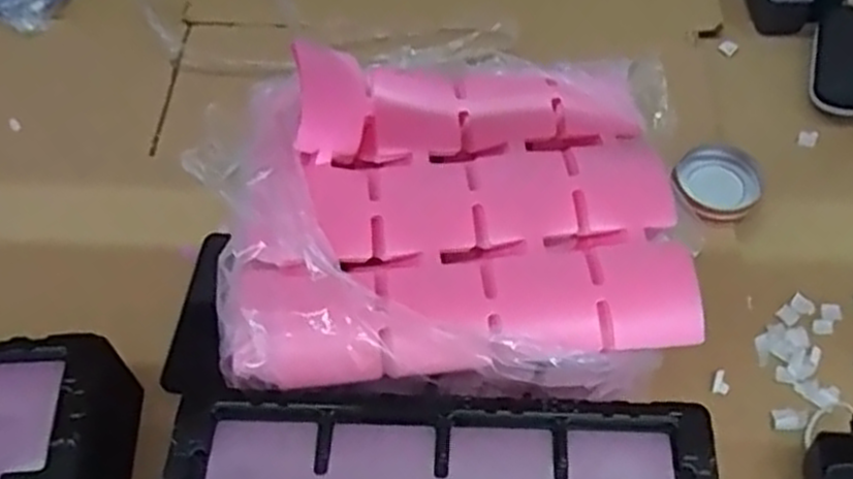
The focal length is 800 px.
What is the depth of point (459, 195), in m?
0.606
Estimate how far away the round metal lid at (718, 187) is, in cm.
80.5
